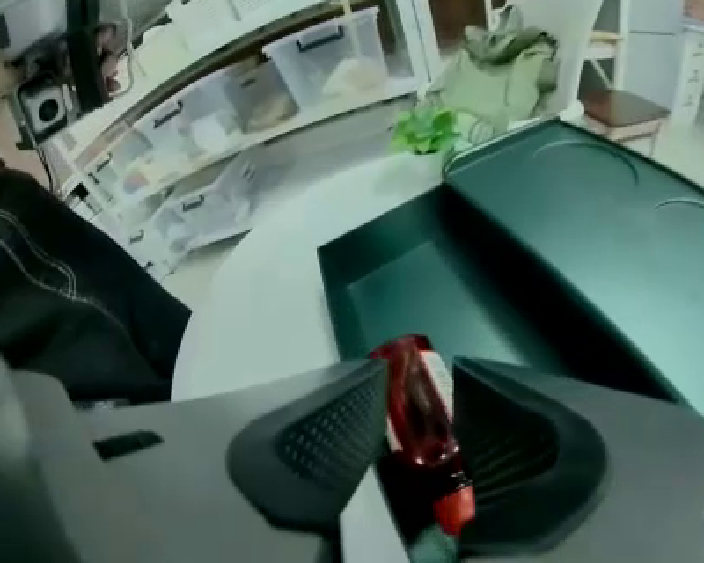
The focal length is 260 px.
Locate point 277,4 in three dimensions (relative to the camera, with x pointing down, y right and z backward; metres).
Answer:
(-0.927, -0.331, -0.636)

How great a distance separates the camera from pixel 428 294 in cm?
20.8

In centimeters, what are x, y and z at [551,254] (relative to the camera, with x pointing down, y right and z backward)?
(-1.1, 10.6, -11.7)

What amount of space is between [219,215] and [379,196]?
1276 millimetres

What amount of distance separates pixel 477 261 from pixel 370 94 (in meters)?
0.957

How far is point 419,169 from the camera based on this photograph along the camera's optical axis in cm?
32.1

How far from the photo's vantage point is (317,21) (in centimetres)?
100.5

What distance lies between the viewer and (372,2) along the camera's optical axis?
35.75 inches

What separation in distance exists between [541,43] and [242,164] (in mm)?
1445

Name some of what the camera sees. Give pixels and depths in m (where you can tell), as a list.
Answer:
- small bottle [412,417]
- box [382,282]: 0.236 m

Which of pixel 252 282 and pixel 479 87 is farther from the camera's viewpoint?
pixel 479 87

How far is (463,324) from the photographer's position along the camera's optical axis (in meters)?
0.182

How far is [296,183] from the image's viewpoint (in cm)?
136.9

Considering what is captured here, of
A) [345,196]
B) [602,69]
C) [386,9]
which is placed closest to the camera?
[345,196]

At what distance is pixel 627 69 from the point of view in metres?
0.575

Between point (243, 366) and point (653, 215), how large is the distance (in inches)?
13.28

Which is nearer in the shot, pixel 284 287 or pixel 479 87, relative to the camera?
pixel 284 287

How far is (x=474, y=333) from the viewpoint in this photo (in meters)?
0.175
